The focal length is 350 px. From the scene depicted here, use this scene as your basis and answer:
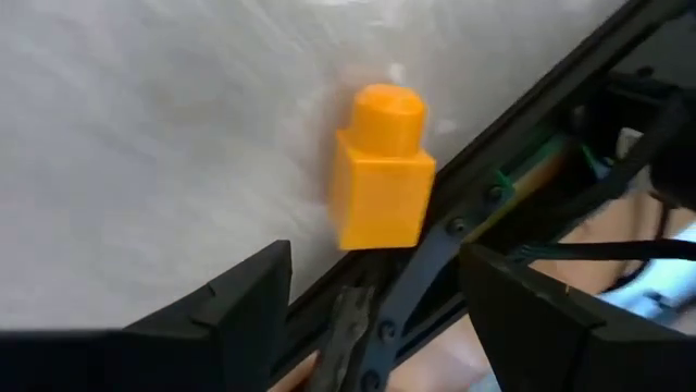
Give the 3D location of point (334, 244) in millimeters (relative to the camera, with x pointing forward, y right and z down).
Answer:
(178, -6, 24)

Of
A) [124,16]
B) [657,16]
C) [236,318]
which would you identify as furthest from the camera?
[657,16]

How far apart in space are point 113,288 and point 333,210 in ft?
0.367

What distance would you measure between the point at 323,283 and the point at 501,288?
0.365 feet

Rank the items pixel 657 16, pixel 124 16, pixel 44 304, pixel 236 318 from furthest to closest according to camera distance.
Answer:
1. pixel 44 304
2. pixel 657 16
3. pixel 124 16
4. pixel 236 318

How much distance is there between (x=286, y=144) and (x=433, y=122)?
64 mm

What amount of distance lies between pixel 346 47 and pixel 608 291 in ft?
0.805

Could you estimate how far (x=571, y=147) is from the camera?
6.17 inches

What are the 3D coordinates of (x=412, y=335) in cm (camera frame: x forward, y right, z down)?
(18.0, 3.4, 7.1)

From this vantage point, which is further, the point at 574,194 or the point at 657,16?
the point at 574,194

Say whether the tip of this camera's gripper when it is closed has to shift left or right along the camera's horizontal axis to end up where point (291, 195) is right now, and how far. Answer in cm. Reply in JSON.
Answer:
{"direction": "left", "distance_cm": 3.5}

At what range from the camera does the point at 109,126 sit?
128 millimetres

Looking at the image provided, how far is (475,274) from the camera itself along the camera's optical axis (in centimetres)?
9.6

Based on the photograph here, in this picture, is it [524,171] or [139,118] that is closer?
[139,118]

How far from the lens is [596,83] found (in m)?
0.145

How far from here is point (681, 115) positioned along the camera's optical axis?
4.77 inches

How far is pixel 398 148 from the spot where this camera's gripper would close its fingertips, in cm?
4.2

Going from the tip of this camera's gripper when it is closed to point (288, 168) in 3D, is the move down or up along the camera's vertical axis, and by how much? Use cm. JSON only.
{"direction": "up", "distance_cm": 3.1}

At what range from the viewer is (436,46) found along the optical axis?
137 millimetres

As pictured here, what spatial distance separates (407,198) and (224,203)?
79 millimetres

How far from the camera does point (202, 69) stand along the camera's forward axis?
12.5cm

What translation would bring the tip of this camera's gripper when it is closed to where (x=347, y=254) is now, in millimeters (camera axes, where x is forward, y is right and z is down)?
(73, -10, 11)

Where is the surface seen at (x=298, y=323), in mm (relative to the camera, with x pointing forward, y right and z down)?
(181, -25, 65)

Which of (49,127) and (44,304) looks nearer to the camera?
(49,127)

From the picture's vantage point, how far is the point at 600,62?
142 millimetres

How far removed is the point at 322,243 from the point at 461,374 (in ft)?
0.540

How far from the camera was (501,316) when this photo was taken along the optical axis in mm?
83
